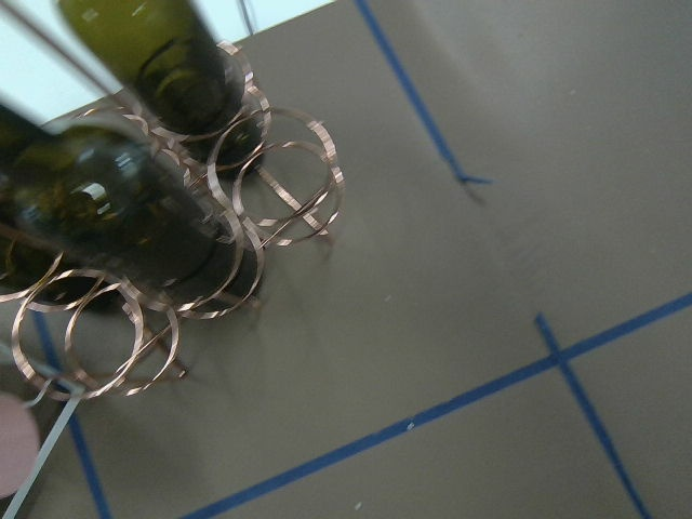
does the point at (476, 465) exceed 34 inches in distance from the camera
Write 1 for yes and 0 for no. 0
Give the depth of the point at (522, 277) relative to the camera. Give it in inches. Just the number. 17.0
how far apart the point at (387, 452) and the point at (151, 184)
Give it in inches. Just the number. 11.1
